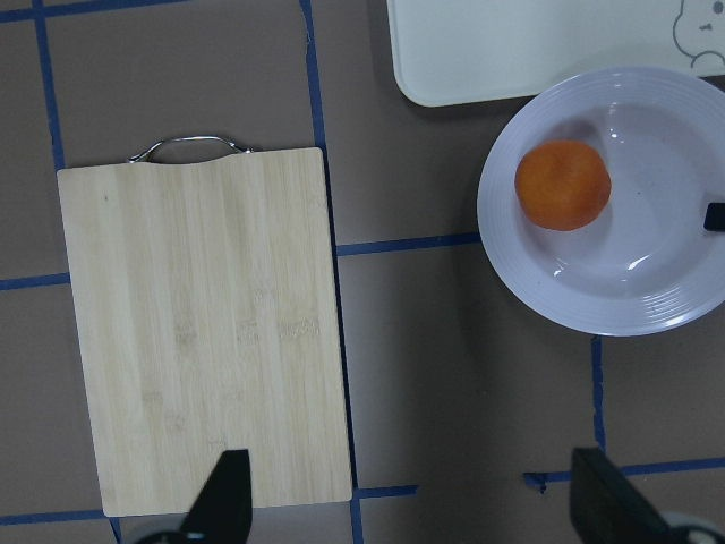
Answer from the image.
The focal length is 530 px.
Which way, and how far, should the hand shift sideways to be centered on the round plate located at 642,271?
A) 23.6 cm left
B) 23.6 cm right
B
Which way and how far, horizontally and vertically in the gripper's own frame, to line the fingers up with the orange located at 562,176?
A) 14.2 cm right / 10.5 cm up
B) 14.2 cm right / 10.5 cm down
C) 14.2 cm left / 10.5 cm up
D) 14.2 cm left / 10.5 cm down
A
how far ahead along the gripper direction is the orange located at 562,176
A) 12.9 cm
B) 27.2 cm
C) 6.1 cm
B
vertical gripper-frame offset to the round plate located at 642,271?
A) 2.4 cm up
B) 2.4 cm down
A
